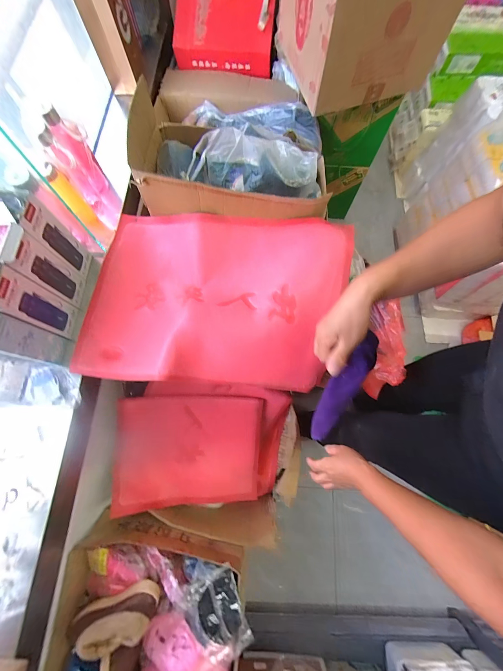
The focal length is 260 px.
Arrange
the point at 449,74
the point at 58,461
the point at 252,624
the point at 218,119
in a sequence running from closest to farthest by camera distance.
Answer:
the point at 58,461, the point at 252,624, the point at 218,119, the point at 449,74

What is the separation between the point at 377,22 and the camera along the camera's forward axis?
0.617 meters

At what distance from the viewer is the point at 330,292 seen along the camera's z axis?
1.995 ft

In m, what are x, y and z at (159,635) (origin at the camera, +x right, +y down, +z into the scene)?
(-0.220, 0.715, 0.623)

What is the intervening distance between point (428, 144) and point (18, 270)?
1729 mm

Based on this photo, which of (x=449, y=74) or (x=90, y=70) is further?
(x=449, y=74)

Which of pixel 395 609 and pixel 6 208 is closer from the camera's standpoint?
pixel 6 208

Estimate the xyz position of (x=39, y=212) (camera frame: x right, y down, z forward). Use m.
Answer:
(-0.463, -0.268, 0.572)

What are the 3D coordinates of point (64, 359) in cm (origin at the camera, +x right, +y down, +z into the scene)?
(-49.0, 6.3, 68.4)

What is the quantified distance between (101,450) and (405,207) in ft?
6.001

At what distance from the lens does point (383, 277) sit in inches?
13.67

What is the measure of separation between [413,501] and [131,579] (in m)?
0.700

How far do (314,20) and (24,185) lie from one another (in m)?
0.785

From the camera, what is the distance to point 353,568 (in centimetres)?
105.2

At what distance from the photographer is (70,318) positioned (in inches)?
27.18

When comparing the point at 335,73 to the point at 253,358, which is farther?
the point at 335,73

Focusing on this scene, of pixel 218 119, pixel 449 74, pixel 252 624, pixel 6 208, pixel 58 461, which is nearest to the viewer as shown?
pixel 6 208

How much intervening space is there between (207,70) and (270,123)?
343 mm

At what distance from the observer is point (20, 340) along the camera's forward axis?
55.4cm

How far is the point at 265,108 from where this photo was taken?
3.099 feet

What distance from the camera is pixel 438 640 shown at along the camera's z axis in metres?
0.850

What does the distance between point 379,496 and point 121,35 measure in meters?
1.485

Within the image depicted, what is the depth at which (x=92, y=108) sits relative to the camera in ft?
3.230
